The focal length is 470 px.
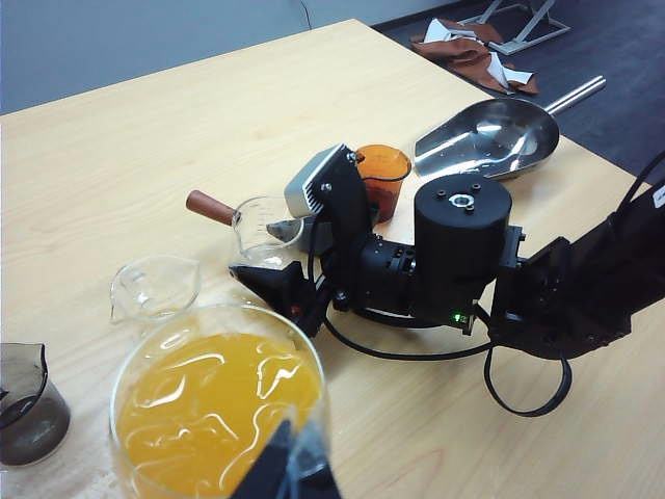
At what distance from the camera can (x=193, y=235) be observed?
1.492ft

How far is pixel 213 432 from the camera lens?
15.8 cm

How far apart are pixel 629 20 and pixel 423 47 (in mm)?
1789

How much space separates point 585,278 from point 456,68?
2551mm

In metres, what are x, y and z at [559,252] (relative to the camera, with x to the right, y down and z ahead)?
(0.133, 0.001, 0.289)

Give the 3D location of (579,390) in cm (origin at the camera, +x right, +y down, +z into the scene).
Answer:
(19.5, 11.4, 38.9)

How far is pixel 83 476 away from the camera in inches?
12.03

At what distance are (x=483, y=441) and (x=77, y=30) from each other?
1732 mm

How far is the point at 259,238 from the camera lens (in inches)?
15.27

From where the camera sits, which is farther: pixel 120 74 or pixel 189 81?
pixel 120 74

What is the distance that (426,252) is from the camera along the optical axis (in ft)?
1.024

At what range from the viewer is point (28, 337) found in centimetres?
36.6

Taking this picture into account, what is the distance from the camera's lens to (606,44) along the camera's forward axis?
295.6 centimetres

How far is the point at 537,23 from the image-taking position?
2886 millimetres

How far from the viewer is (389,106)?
651mm

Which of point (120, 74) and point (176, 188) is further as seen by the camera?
point (120, 74)

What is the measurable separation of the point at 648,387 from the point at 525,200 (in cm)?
23.4

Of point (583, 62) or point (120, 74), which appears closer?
point (120, 74)

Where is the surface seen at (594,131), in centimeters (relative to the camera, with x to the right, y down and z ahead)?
(119.0, -56.0, 222.7)

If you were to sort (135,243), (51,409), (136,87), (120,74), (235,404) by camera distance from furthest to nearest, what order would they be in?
(120,74)
(136,87)
(135,243)
(51,409)
(235,404)

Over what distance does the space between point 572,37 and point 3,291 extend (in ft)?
11.109

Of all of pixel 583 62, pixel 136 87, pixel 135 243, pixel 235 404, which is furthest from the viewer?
pixel 583 62

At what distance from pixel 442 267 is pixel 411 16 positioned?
2.961m
